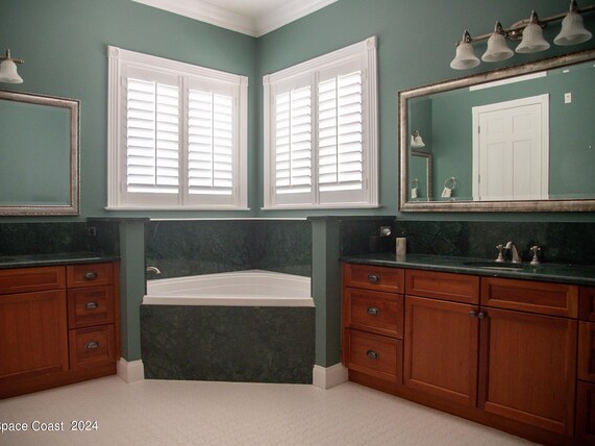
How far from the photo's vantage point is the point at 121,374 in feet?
10.5

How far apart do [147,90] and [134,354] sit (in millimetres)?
2162

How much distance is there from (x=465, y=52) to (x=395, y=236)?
1322 mm

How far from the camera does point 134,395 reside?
2898 millimetres

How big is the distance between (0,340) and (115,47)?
234 cm

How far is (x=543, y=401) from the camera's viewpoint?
88.3 inches

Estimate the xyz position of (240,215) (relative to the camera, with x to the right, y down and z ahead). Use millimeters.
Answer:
(-565, -77, 4552)

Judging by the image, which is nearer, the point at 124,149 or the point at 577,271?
the point at 577,271

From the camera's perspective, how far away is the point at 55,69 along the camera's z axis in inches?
136

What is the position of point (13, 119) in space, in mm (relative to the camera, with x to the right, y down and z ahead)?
(-2037, -742, 3271)

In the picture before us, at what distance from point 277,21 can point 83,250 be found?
2.71 meters

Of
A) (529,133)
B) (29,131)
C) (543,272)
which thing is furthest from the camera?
(29,131)

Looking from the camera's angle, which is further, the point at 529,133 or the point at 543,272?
the point at 529,133

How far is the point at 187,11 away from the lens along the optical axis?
411cm

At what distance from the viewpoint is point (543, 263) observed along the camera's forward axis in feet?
9.02

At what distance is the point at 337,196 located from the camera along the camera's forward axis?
392 cm

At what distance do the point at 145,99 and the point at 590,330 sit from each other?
3.48m

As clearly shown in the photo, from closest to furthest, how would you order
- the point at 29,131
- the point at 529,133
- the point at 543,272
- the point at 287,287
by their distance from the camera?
the point at 543,272
the point at 529,133
the point at 29,131
the point at 287,287

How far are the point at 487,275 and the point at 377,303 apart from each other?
0.74 meters

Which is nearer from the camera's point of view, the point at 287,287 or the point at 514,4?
the point at 514,4

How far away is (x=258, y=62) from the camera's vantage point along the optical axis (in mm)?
4659

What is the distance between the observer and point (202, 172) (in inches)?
168

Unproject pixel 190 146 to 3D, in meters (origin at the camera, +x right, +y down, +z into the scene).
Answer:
(-0.97, -0.69, 4.16)
